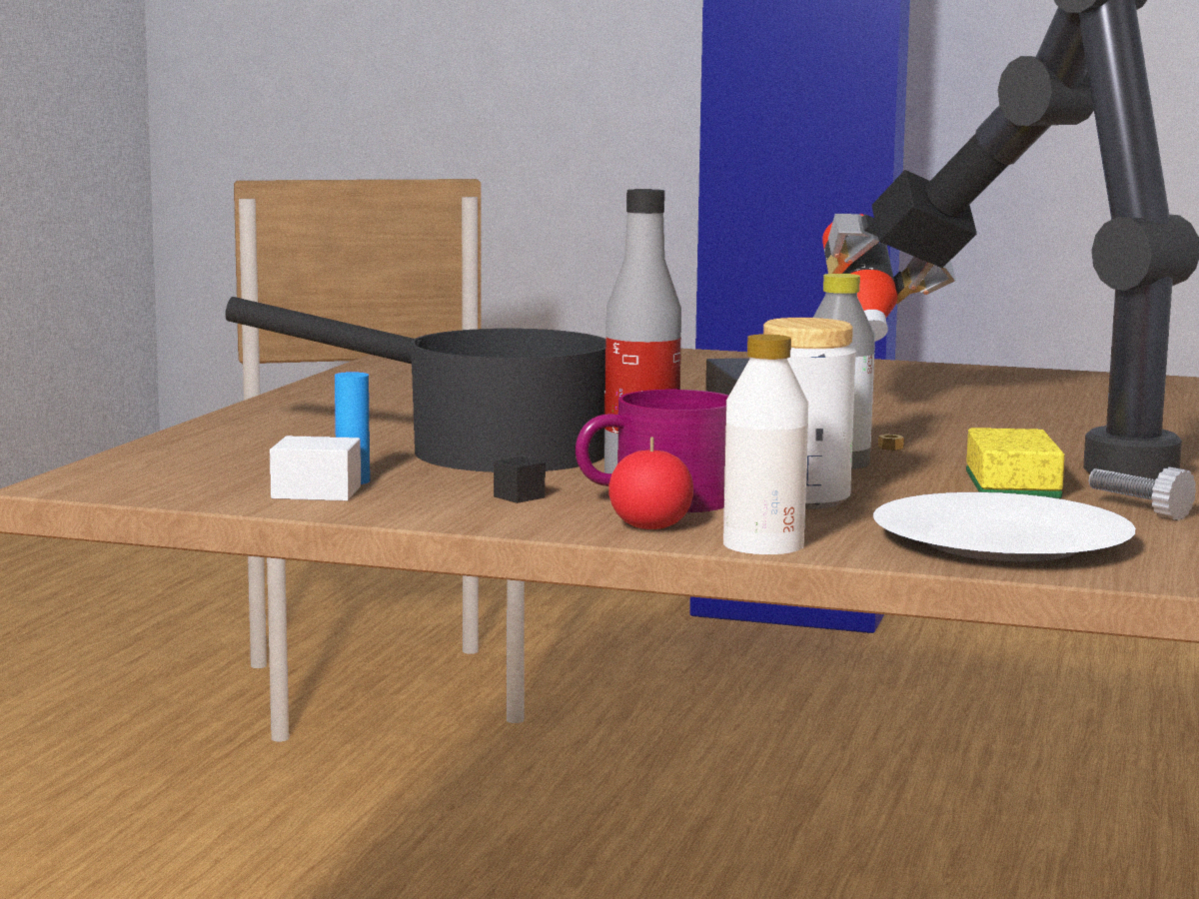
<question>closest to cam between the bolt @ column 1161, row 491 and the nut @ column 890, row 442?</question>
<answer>The bolt.</answer>
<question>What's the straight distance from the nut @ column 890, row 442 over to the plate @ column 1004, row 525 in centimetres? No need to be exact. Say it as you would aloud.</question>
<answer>Twenty-nine centimetres.</answer>
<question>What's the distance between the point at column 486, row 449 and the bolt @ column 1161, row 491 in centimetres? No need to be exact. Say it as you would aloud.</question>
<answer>Fifty-three centimetres.</answer>
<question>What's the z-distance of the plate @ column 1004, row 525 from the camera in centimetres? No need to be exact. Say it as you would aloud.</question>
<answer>One hundred forty-two centimetres.</answer>
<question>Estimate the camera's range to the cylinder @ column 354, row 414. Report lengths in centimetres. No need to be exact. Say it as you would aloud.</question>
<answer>One hundred fifty-four centimetres.</answer>
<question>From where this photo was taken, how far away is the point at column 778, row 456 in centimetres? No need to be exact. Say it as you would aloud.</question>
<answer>One hundred thirty-four centimetres.</answer>
